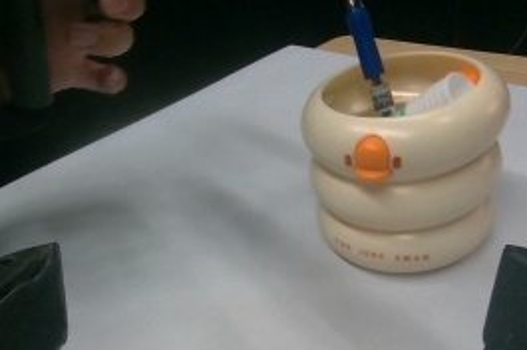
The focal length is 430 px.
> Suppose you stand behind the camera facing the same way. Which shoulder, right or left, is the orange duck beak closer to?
Right
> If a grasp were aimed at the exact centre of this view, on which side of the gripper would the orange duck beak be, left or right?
Right
